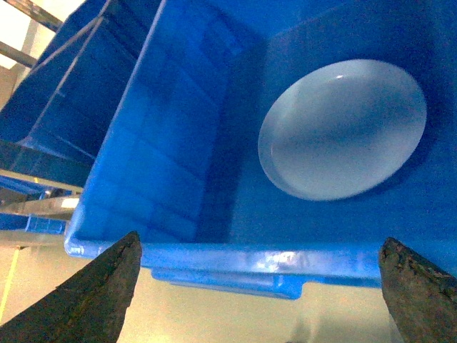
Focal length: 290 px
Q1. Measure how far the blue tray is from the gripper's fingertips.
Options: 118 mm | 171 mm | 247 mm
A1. 247 mm

